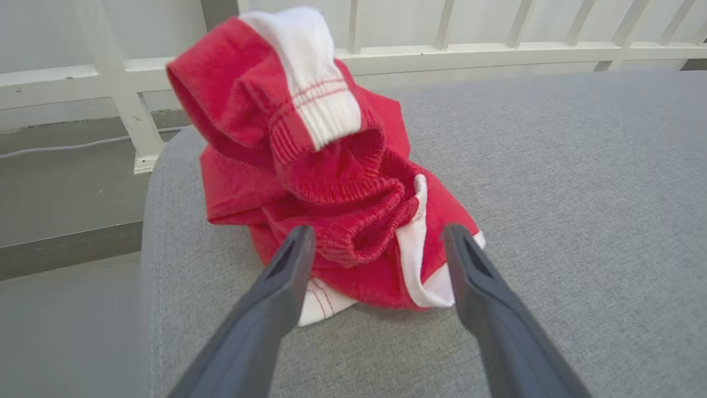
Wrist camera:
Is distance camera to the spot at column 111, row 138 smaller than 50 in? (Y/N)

Y

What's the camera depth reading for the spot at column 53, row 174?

20.8 in

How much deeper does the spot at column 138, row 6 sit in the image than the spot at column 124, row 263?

6.7 in

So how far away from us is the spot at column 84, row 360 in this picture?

16.7 in

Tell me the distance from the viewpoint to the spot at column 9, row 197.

19.3 in

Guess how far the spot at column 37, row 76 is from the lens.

19.7 in

